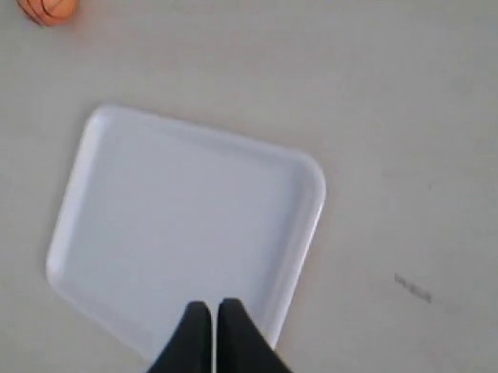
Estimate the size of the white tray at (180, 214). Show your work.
True span ≈ 18.4 cm
Edges: (148, 358), (213, 131)
Apparent span = √((213 - 148)² + (358 - 131)²) = 236 px
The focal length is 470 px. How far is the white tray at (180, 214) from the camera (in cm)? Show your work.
Depth = focal length · true span / apparent span = 470 · 18.4 / 236 = 36.6 cm
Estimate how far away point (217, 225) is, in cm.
34.5
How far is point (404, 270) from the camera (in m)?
0.266
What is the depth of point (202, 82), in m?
0.371
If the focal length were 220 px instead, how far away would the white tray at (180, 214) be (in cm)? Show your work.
Depth = focal length · true span / apparent span = 220 · 18.4 / 236 = 17.2 cm
